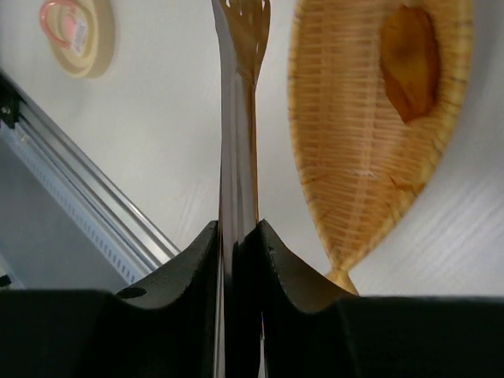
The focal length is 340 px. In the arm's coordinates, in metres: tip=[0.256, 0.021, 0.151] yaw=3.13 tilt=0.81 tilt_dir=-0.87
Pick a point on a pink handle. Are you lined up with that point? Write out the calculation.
Pink handle: pixel (58, 1)
Spot straight below the gripper: (330, 174)
Gap right in the picture ≈ -0.341 m
Gap up in the picture ≈ 0.151 m
Picture right, in the arm's axes = (cos(yaw), sin(yaw)) = (cos(3.13), sin(3.13)) = (-1.000, 0.012)
Picture up, in the arm's axes = (-sin(yaw), cos(yaw)) = (-0.012, -1.000)
Move = gap right × picture right + gap up × picture up = -0.341 × (-1.000, 0.012) + 0.151 × (-0.012, -1.000) = (0.339, -0.155) m
Goal = tip + move = (0.256, 0.021) + (0.339, -0.155) = (0.595, -0.134) m
Distance to move = √(0.339² + (-0.155)²) = 0.373 m
Lined up (within 0.02 m)? 0.373 ≥ 0.02, so no
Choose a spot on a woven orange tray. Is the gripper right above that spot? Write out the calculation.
Woven orange tray: pixel (364, 163)
Spot straight below the gripper: (330, 174)
Gap right in the picture ≈ 0.021 m
Gap up in the picture ≈ 0.009 m
Picture right, in the arm's axes = (cos(yaw), sin(yaw)) = (cos(3.13), sin(3.13)) = (-1.000, 0.012)
Picture up, in the arm's axes = (-sin(yaw), cos(yaw)) = (-0.012, -1.000)
Move = gap right × picture right + gap up × picture up = 0.021 × (-1.000, 0.012) + 0.009 × (-0.012, -1.000) = (-0.021, -0.009) m
Goal = tip + move = (0.256, 0.021) + (-0.021, -0.009) = (0.235, 0.012) m
Distance to move = √((-0.021)² + (-0.009)²) = 0.023 m
Lined up (within 0.02 m)? 0.023 ≥ 0.02, so no
